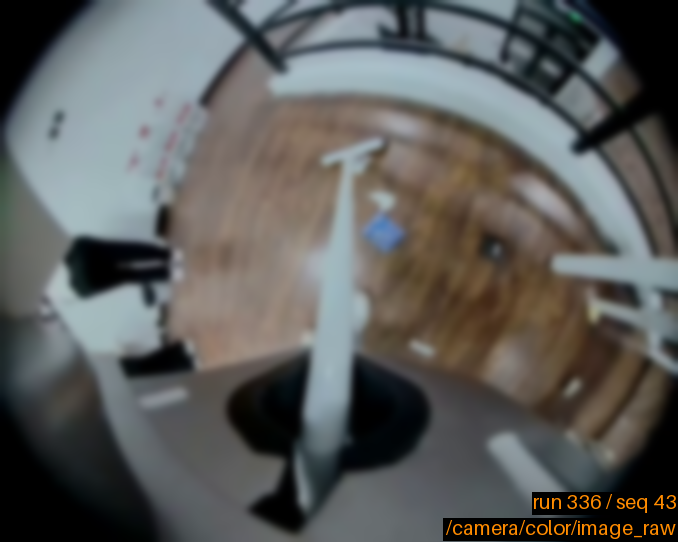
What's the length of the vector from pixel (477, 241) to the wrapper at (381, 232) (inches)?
13.5 inches
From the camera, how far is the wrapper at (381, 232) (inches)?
21.5 inches
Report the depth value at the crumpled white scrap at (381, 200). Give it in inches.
21.2 inches
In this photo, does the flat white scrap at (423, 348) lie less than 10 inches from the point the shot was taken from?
No
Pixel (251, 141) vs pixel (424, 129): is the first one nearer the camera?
No
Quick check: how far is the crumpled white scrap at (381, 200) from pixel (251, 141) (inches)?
33.1 inches
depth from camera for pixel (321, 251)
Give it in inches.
24.9 inches
